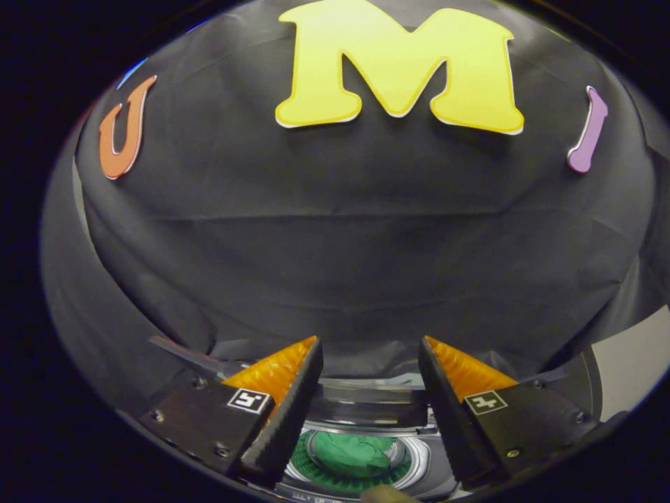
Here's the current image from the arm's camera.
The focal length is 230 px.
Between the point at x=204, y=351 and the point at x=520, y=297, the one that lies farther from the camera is the point at x=204, y=351.
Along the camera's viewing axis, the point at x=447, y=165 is 11.3 inches out.
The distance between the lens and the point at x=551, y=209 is 11.5 inches.
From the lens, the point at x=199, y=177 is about 13.2 inches away.
